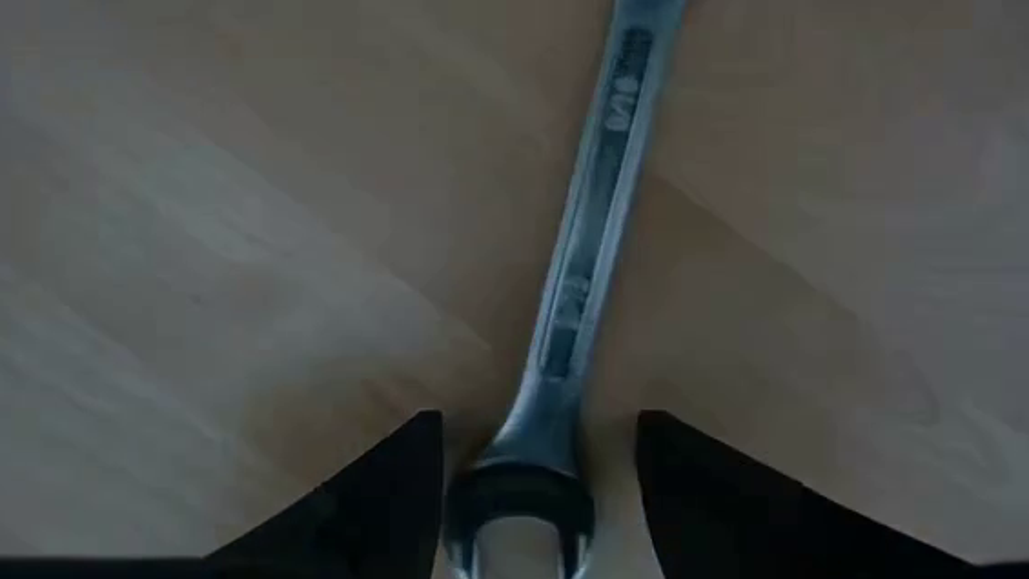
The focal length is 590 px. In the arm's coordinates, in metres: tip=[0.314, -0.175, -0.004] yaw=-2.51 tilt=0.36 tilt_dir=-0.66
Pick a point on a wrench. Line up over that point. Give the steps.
Wrench: pixel (578, 312)
Where the gripper would land: (539, 431)
Offset right in the picture ≈ 0.007 m
Offset up in the picture ≈ 0.022 m
Picture right, in the arm's axes = (cos(yaw), sin(yaw)) = (cos(-2.51), sin(-2.51)) = (-0.807, -0.590)
Picture up, in the arm's axes = (-sin(yaw), cos(yaw)) = (0.590, -0.807)
Move = offset right × picture right + offset up × picture up = 0.007 × (-0.807, -0.590) + 0.022 × (0.590, -0.807) = (0.007, -0.022) m
Target = tip + move = (0.314, -0.175) + (0.007, -0.022) = (0.321, -0.197) m
Length of the move = √(0.007² + (-0.022)²) = 0.023 m
Lined up already (within 0.02 m)? 0.023 ≥ 0.02, so no
